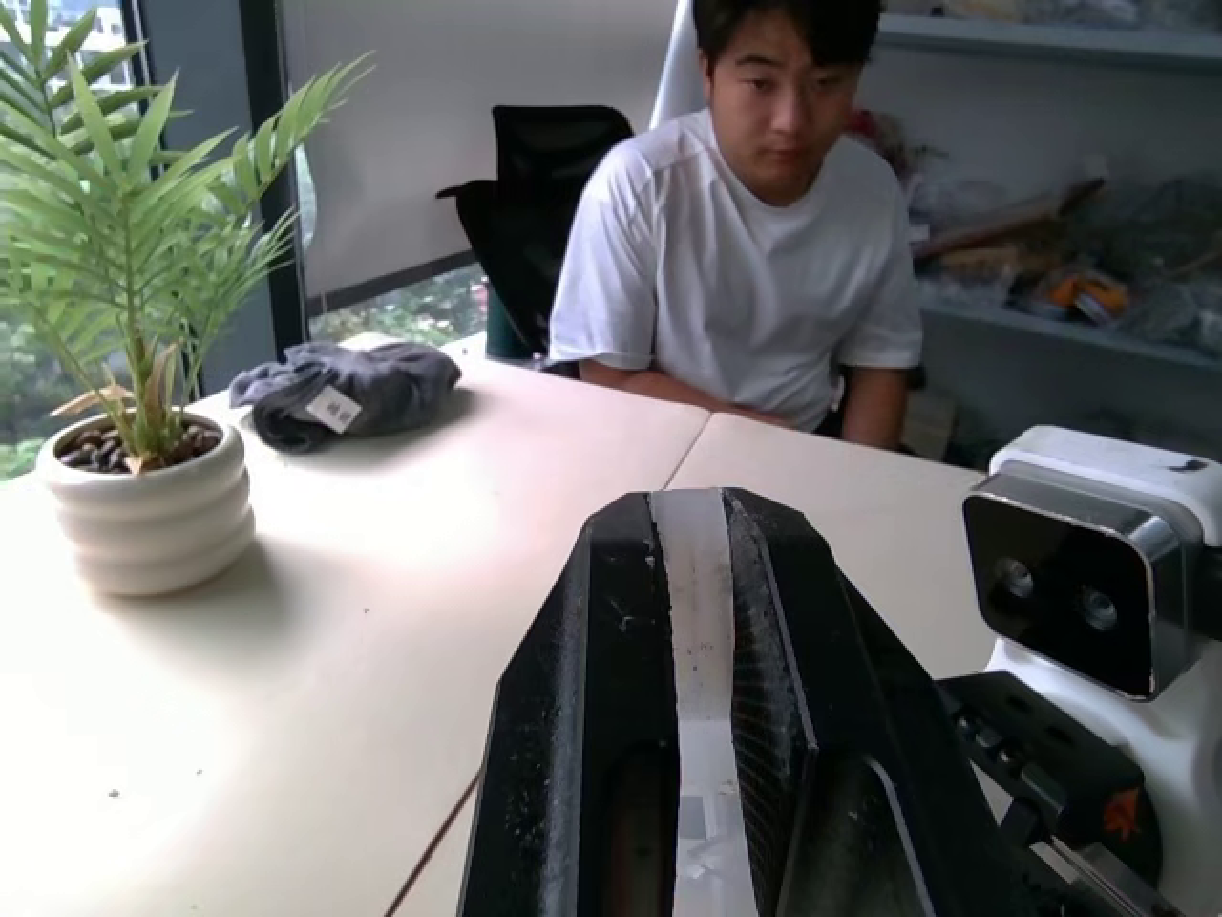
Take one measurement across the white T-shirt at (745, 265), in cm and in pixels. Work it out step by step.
Actual size ≈ 46.1 cm
Edges: (575, 224), (916, 306)
Size in the image = √((916 − 575)² + (306 − 224)²) = 351 px
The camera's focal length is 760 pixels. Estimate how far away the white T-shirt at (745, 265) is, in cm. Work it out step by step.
Depth = focal length × actual size / size in the image = 760 × 46.1 / 351 = 99.8 cm
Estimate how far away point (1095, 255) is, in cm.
142.9
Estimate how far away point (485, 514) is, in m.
0.502
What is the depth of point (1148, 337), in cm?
130.8
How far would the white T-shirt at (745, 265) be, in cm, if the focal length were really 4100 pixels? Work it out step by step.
Depth = focal length × actual size / size in the image = 4100 × 46.1 / 351 = 538.5 cm
